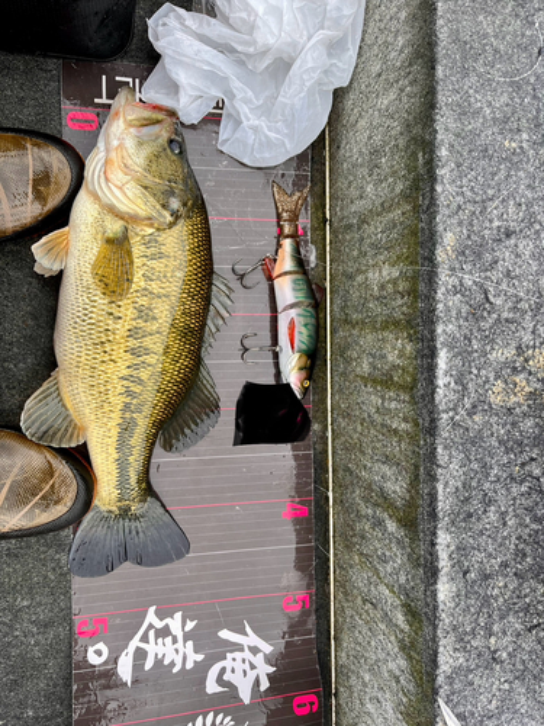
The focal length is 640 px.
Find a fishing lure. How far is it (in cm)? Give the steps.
Location: (290, 296)
Edges: (279, 185), (298, 397)
Size in pixels = √((298 - 279)² + (397 - 185)²) = 213 px
Real size ≈ 22.2 cm
Distance from the camera = focal length × real size / size in pixels = 640 × 22.2 / 213 = 66.7 cm
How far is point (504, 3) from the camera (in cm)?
53.8
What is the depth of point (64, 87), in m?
0.655
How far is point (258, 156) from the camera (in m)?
0.673
